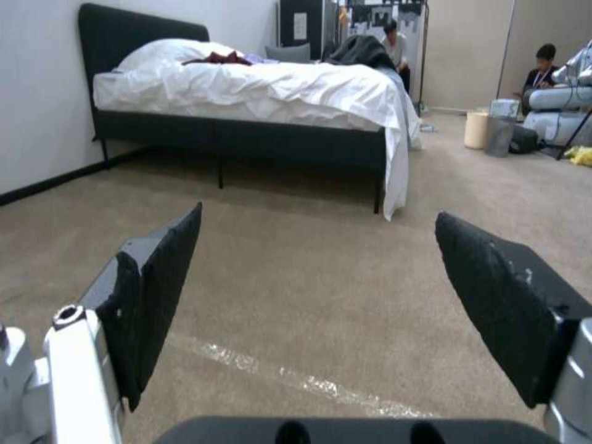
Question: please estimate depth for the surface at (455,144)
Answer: 2.99 m

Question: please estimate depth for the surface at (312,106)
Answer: 1.59 m

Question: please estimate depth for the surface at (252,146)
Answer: 1.78 m

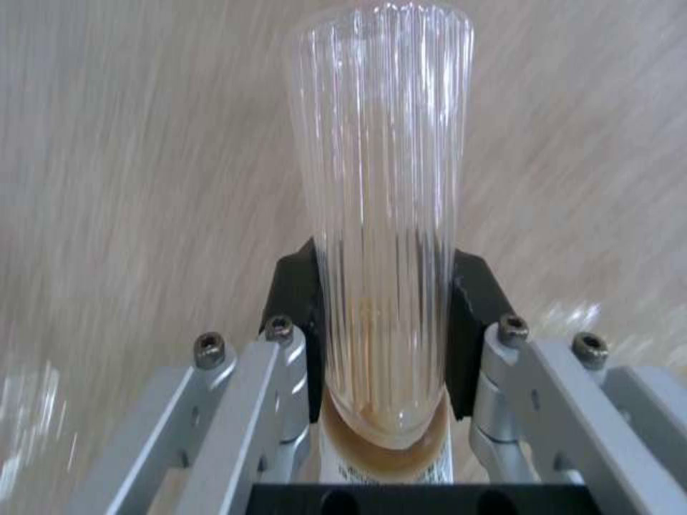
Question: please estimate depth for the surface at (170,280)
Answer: 0.20 m

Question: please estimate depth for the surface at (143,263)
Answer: 0.21 m

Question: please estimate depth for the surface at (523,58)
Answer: 0.19 m

